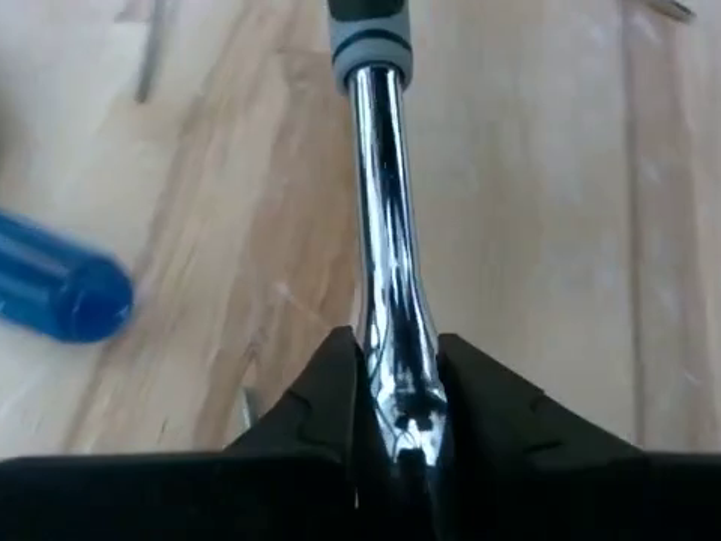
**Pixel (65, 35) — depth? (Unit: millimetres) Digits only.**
156

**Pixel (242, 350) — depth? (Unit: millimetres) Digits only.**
113

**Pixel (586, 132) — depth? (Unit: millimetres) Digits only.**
135

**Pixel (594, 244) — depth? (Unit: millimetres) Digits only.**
121

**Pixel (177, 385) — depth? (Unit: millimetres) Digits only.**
111

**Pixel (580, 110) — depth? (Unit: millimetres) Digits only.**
138

